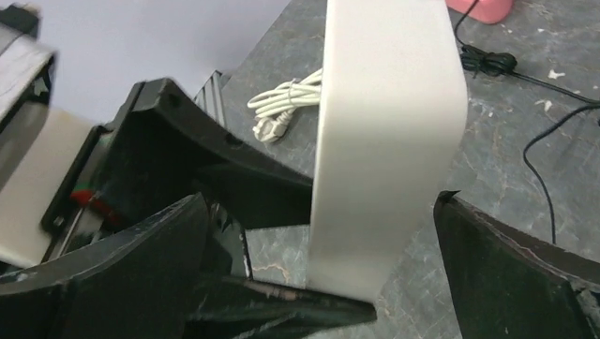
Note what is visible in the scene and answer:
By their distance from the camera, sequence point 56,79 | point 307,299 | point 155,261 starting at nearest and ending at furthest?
point 155,261 < point 307,299 < point 56,79

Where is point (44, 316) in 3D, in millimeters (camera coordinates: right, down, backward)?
(-40, 23, -66)

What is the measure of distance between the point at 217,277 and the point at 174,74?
0.746 meters

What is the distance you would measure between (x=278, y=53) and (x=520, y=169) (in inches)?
17.91

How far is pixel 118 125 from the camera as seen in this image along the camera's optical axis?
6.59 inches

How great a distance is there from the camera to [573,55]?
0.900ft

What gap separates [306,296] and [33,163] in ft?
0.369

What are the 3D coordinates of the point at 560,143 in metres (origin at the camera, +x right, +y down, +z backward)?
(0.174, -0.017, -0.259)

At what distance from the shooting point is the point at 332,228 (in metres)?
0.126

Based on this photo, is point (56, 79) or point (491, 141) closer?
point (491, 141)

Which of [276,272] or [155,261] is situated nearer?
[155,261]

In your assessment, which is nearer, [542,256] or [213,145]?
[542,256]

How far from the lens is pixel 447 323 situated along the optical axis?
10.77 inches

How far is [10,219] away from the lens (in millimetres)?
138

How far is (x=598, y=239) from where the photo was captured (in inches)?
8.78

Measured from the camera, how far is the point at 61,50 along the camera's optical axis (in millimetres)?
753

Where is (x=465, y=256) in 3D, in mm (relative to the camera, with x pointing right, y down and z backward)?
(48, 25, -116)

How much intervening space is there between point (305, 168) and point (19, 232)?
13.66 inches

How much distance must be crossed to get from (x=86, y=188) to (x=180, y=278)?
5.5 cm

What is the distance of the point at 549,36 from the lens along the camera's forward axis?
11.55 inches

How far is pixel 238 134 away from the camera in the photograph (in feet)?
2.095

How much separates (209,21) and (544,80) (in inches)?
25.27

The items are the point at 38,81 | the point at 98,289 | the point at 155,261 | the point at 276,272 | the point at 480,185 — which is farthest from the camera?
the point at 276,272
